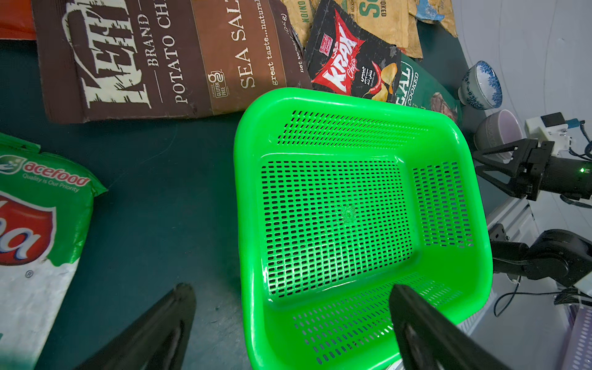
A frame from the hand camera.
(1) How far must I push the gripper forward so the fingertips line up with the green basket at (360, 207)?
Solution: 219 mm.
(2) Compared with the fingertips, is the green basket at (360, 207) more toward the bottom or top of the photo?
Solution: Top.
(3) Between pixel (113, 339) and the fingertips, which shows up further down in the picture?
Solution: Pixel (113, 339).
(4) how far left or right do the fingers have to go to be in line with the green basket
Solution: 110 mm to the right.
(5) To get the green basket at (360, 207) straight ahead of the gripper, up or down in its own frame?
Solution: Down.
